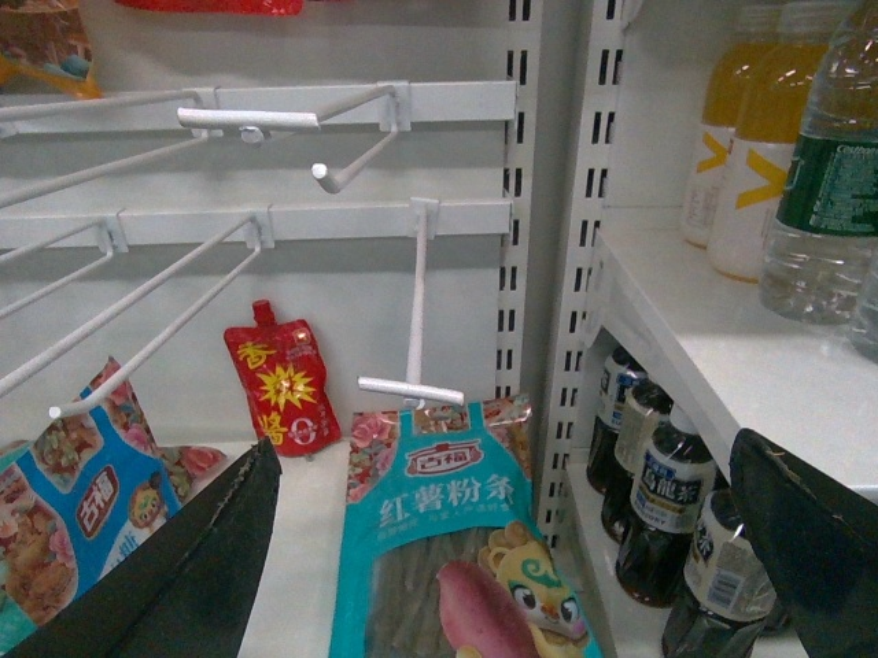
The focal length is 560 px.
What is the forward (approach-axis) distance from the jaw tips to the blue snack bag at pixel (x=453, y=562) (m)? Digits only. 0.206
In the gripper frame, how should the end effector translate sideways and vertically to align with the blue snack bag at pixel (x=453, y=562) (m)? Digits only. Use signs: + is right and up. (-0.005, -0.295)
